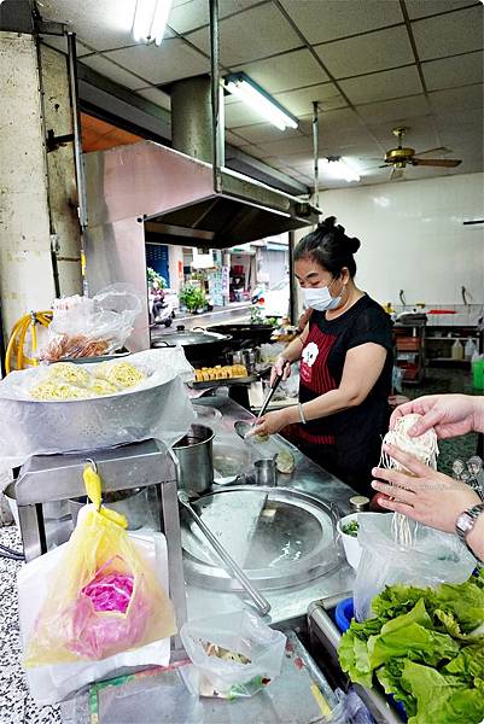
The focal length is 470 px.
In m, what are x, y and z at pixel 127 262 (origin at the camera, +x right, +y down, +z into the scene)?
(-0.75, -0.65, 3.11)

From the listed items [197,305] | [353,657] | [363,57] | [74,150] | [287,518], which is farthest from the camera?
[197,305]

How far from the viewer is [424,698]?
28.2 inches

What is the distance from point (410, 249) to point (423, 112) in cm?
422

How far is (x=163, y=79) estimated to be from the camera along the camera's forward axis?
157 inches

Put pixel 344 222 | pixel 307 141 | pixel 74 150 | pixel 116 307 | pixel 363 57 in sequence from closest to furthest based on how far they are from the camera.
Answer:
pixel 116 307, pixel 74 150, pixel 363 57, pixel 307 141, pixel 344 222

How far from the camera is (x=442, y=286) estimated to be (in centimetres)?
900

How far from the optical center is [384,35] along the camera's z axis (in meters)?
3.41

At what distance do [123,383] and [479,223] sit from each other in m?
9.09

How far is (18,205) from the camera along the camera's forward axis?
2908 millimetres

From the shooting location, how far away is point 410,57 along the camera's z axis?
3779 mm

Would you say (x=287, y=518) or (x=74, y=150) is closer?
(x=287, y=518)

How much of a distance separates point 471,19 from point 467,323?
6.52 meters

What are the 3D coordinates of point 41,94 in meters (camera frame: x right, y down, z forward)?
(-1.24, -1.65, 2.93)

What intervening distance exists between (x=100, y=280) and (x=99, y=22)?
1633 mm

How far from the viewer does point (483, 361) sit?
6.95 m

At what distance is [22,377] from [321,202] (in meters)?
9.41

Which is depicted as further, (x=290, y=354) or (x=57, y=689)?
(x=290, y=354)

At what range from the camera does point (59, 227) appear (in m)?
3.12

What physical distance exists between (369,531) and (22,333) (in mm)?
2084

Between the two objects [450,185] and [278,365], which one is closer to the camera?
[278,365]

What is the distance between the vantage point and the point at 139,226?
3.02 metres

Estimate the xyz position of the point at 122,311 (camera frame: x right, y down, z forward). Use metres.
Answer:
(-0.57, -0.24, 2.24)
